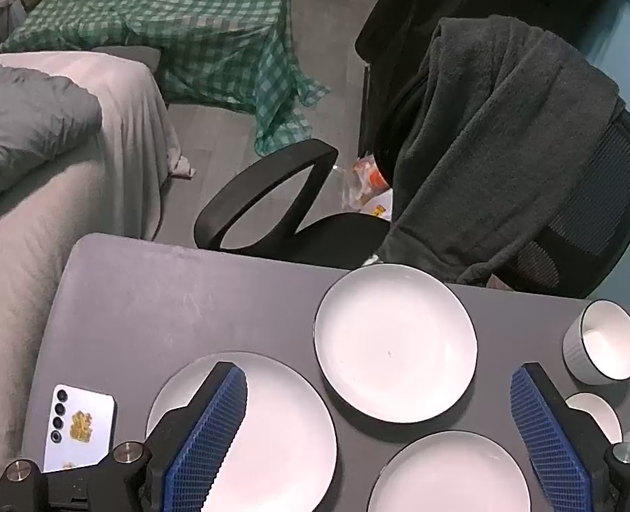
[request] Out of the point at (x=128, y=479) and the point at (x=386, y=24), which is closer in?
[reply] point at (x=128, y=479)
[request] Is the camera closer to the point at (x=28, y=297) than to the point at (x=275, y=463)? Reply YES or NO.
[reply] NO.
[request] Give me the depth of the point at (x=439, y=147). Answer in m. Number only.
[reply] 0.598
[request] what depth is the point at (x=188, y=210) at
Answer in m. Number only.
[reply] 1.237
